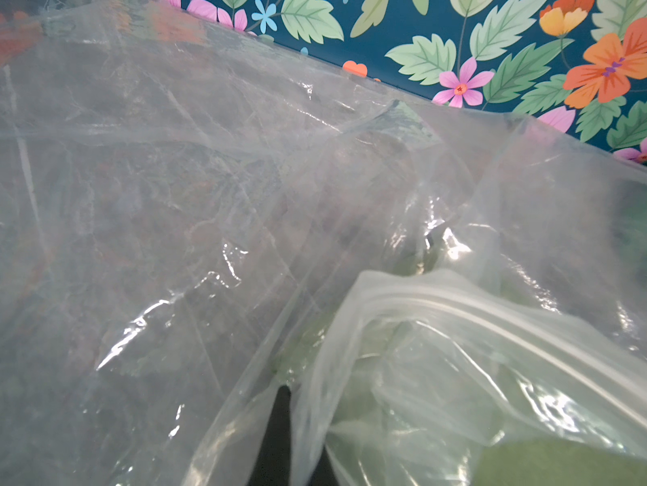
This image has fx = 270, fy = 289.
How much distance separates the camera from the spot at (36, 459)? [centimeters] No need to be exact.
12 centimeters
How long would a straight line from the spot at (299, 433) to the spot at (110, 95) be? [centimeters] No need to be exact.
30 centimeters
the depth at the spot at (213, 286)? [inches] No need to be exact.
7 inches
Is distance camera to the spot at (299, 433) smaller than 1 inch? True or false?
false
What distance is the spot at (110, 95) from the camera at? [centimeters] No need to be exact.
23 centimeters
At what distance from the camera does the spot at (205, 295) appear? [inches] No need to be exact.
7 inches
